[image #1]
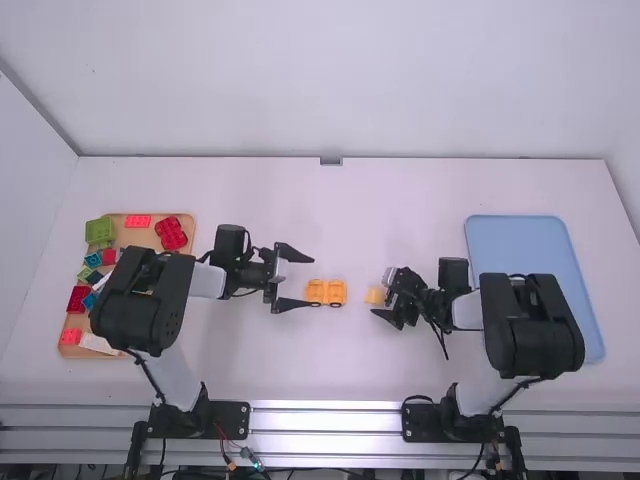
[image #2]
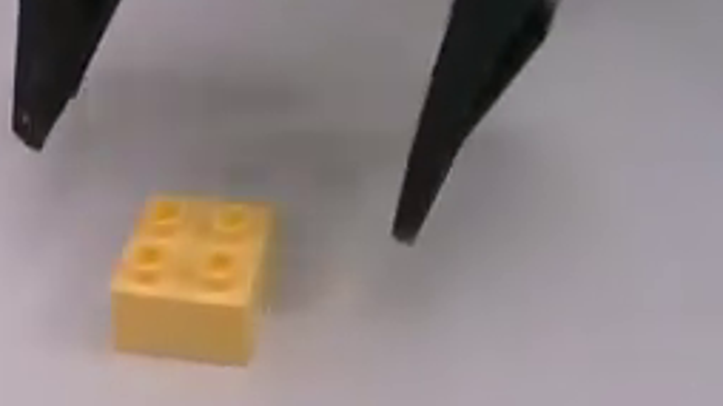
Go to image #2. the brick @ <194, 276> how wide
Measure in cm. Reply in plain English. For the brick @ <194, 276>, the width is 3 cm.
